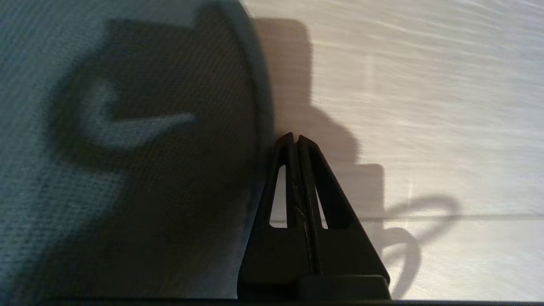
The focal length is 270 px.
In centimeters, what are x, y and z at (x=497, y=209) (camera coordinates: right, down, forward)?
(10.6, 2.6, 12.9)

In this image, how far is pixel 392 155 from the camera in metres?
0.113

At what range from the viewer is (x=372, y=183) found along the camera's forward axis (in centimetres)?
11.3

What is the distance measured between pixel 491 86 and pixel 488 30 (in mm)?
23

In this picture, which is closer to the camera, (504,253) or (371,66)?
(371,66)

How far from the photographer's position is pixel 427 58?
108 millimetres

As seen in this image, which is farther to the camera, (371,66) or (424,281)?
(424,281)

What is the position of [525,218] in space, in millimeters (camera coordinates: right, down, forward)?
(124, 32, 134)

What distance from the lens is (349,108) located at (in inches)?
4.16

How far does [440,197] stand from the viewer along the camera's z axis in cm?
12.2

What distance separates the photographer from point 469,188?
0.124 m

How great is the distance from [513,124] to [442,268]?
7.4 cm

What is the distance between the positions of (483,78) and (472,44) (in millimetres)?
15

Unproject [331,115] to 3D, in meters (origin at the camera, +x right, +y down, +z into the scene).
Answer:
(0.022, -0.015, 0.105)

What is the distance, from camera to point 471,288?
5.32 inches

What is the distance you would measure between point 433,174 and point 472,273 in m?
0.060

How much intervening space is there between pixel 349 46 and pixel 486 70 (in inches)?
2.49

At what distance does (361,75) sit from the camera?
0.104 metres

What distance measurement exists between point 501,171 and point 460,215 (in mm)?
28

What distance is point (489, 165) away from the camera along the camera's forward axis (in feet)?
0.407

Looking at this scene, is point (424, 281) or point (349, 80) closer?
point (349, 80)
